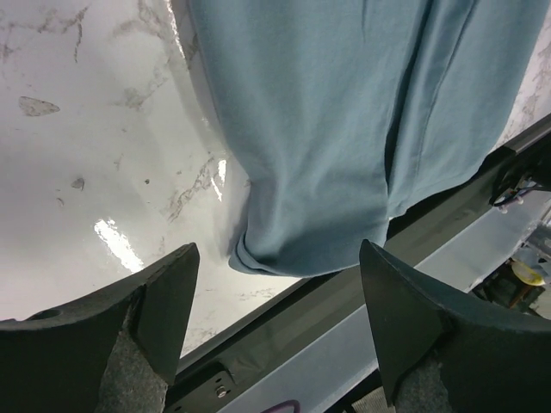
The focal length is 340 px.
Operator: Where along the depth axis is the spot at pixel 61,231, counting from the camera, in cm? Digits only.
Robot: 14.4
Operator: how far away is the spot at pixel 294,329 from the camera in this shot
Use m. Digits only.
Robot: 0.354
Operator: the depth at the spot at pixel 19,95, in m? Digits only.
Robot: 0.108
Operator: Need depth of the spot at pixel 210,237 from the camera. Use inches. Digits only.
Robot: 7.9
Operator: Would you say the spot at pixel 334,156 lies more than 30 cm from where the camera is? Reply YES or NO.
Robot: NO
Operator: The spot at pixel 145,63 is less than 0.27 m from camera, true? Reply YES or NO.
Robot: YES
